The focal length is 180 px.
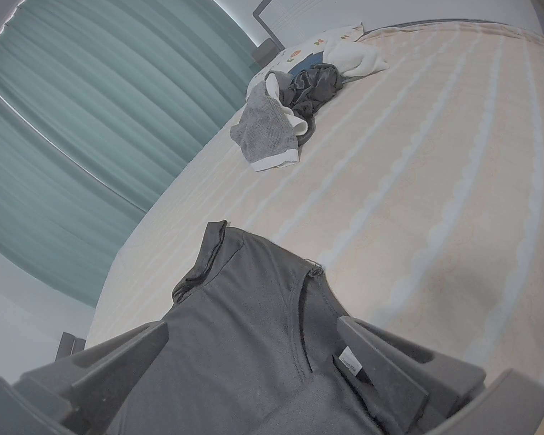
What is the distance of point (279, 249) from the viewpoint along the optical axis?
0.222 meters

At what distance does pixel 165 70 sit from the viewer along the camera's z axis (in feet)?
3.495

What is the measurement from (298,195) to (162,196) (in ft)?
3.450

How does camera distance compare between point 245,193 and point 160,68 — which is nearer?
point 245,193

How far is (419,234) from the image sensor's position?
14.6 centimetres

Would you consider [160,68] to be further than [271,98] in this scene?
Yes

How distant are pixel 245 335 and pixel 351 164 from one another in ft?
0.829

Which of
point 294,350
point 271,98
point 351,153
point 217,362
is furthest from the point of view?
point 271,98

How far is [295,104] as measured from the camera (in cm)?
38.4

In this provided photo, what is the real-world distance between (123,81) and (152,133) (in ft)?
1.616

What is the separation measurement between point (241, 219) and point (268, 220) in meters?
0.067

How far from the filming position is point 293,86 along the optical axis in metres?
0.389

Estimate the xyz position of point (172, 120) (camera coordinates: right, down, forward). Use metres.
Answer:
(-0.763, -0.781, 1.247)

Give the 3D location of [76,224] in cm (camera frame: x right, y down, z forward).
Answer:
(-183.0, 2.7, 117.7)

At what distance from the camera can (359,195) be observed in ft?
0.692

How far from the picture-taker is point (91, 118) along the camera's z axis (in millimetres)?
939

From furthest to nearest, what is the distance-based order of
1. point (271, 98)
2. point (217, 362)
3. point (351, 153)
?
point (271, 98)
point (351, 153)
point (217, 362)

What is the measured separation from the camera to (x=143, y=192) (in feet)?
4.504

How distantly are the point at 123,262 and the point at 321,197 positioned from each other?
1087 mm

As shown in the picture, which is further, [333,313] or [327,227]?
[327,227]

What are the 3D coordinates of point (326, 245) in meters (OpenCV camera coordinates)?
(0.060, 0.030, 0.199)

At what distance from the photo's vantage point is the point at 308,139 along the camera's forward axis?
35.5 centimetres

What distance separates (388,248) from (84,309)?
2.984 metres
